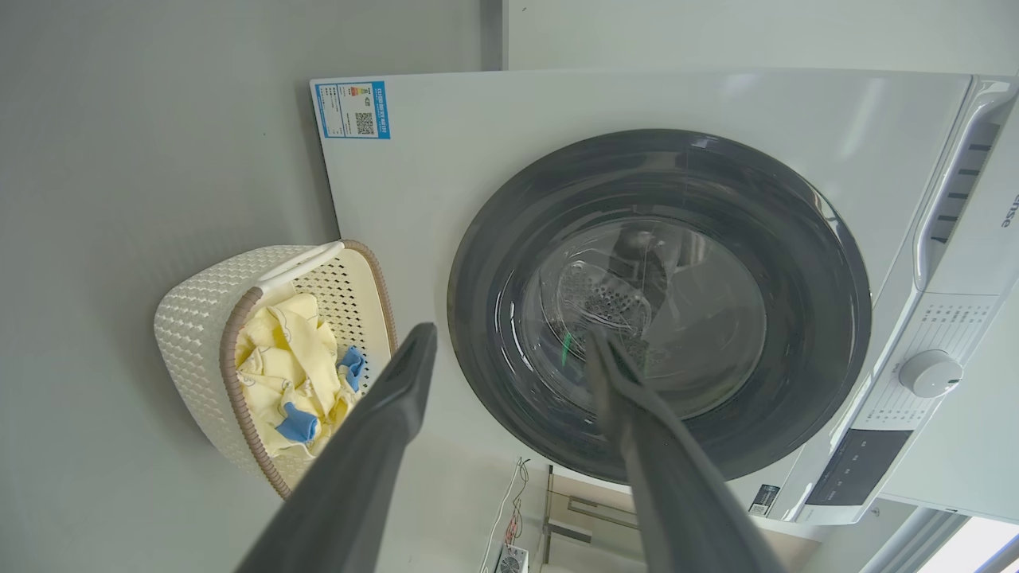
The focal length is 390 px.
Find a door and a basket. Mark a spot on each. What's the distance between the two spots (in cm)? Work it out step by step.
Door: pixel (494, 263), depth ≈ 49.3 cm
Basket: pixel (192, 317), depth ≈ 32.9 cm
Offset across the image ≈ 25.8 cm
Depth offset = 49.3 − 32.9 = 16.4 cm
Total distance = √(offset across the image² + depth offset²) = √(25.8² + 16.4²) = 30.6 cm
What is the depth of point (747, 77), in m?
0.358
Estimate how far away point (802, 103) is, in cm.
35.3
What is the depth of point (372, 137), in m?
0.493
